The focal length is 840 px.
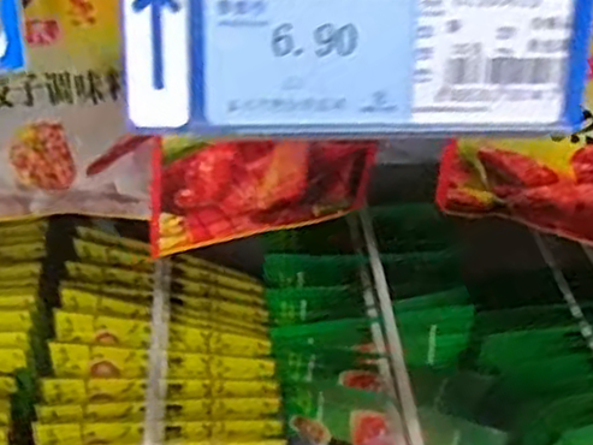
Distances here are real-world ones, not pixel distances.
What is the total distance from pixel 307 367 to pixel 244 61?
1.155 feet

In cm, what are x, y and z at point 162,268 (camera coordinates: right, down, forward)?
(-8.7, 3.0, 54.5)

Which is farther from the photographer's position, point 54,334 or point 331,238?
point 331,238

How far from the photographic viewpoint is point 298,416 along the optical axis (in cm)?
49.9

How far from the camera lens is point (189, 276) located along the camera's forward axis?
1.793ft

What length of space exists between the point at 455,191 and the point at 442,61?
0.26 m

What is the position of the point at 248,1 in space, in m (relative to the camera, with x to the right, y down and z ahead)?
(-0.010, -0.044, 0.173)

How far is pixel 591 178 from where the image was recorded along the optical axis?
0.40m

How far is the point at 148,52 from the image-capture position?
173 millimetres

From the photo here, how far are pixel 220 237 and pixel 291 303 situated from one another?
0.445ft

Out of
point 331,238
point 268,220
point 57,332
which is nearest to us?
point 268,220

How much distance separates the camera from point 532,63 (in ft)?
0.60

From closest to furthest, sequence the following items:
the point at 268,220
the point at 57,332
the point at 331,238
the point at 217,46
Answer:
1. the point at 217,46
2. the point at 268,220
3. the point at 57,332
4. the point at 331,238

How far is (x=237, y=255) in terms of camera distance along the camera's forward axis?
562 millimetres

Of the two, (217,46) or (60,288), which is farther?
(60,288)

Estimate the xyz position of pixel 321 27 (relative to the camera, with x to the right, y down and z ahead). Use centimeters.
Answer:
(0.5, -3.9, 17.5)

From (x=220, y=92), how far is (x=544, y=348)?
15.39 inches

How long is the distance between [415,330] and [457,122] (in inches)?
14.18

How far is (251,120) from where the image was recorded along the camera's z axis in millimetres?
178

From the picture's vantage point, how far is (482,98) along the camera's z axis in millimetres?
182

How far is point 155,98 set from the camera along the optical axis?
175mm

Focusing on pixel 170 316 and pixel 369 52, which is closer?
pixel 369 52
